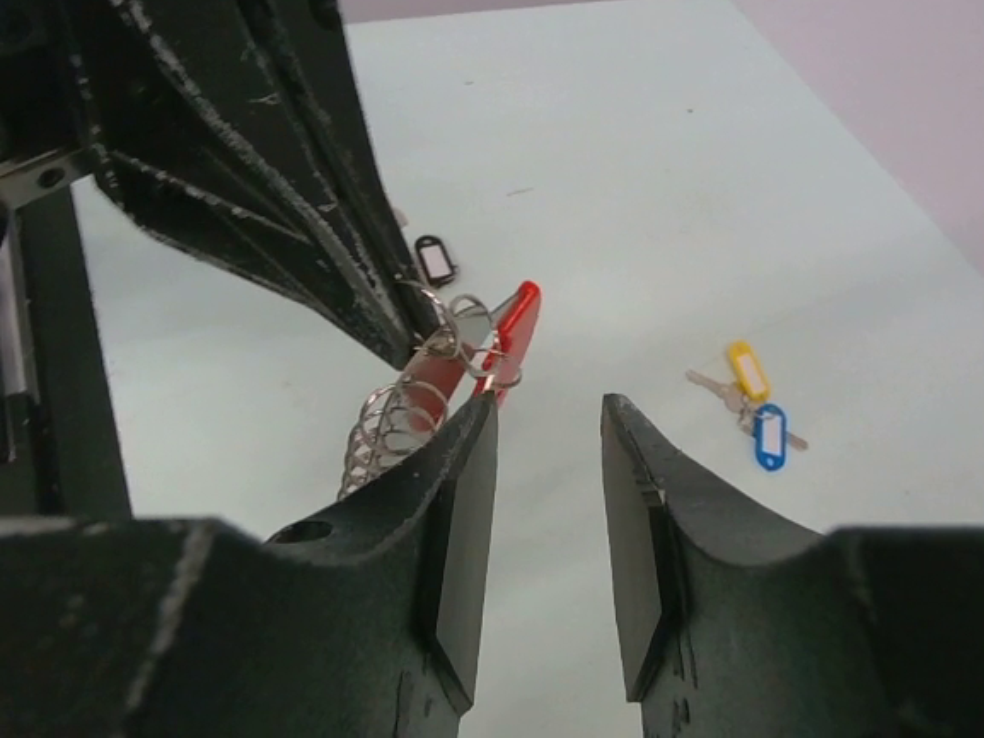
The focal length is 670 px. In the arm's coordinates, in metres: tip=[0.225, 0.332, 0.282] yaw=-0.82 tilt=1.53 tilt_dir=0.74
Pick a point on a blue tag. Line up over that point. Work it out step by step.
Blue tag: at (771, 423)
Going straight down, the gripper lands at: (456, 652)
Error right in the image ~ 0.208 m
Error up in the image ~ 0.154 m
Image right, in the arm's axes = (cos(yaw), sin(yaw)) = (cos(-0.82), sin(-0.82)) = (0.682, -0.731)
Image up, in the arm's axes = (-sin(yaw), cos(yaw)) = (0.731, 0.682)
Move = error right * image right + error up * image up = 0.208 * (0.682, -0.731) + 0.154 * (0.731, 0.682) = (0.254, -0.047) m
Goal = tip + move = (0.225, 0.332) + (0.254, -0.047) = (0.479, 0.285) m
Length of the move = sqrt(0.254**2 + (-0.047)**2) = 0.258 m
Lined up to begin with (within 0.02 m)? 0.258 >= 0.02, so no
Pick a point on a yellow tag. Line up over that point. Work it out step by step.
Yellow tag: at (744, 363)
Going straight down, the gripper lands at: (456, 652)
Error right in the image ~ 0.194 m
Error up in the image ~ 0.201 m
Image right, in the arm's axes = (cos(yaw), sin(yaw)) = (cos(-0.82), sin(-0.82)) = (0.682, -0.731)
Image up, in the arm's axes = (-sin(yaw), cos(yaw)) = (0.731, 0.682)
Move = error right * image right + error up * image up = 0.194 * (0.682, -0.731) + 0.201 * (0.731, 0.682) = (0.279, -0.005) m
Goal = tip + move = (0.225, 0.332) + (0.279, -0.005) = (0.504, 0.327) m
Length of the move = sqrt(0.279**2 + (-0.005)**2) = 0.279 m
Lined up to begin with (within 0.02 m)? 0.279 >= 0.02, so no
